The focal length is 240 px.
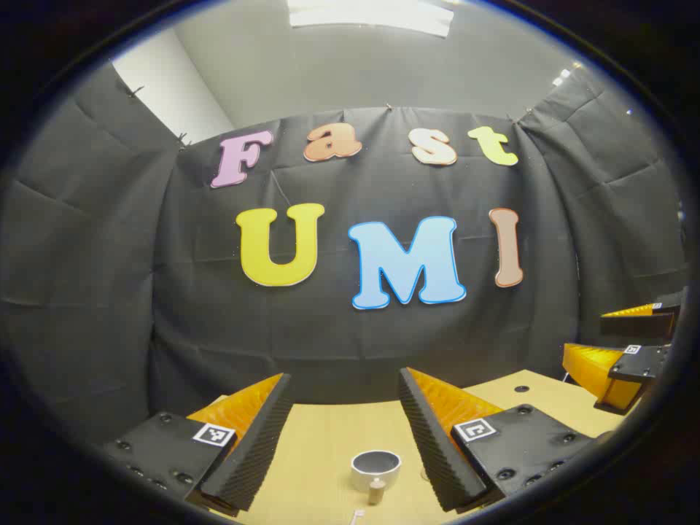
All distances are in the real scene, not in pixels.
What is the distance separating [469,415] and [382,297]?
1.873ft

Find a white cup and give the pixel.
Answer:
(375,467)

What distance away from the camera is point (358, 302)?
2.096 ft

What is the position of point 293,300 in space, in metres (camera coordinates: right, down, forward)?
(-0.162, 0.122, 0.648)

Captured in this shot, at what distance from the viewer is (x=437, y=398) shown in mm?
90

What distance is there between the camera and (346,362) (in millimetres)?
628

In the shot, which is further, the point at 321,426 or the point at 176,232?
the point at 176,232

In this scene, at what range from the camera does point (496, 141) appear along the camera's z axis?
2.183 feet

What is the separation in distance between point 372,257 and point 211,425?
1.997 feet

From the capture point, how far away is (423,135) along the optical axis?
2.343ft

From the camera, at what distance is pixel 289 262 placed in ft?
2.201

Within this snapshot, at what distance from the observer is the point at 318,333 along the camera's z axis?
63.7cm

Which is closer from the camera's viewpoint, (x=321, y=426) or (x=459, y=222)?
(x=321, y=426)

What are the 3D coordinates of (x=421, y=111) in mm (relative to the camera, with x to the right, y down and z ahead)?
(308, -721, 752)

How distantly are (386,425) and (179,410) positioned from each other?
0.861 meters

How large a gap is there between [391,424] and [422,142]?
1.013 meters

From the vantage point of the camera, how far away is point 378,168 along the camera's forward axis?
69.8 centimetres

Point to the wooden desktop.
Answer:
[322, 452]
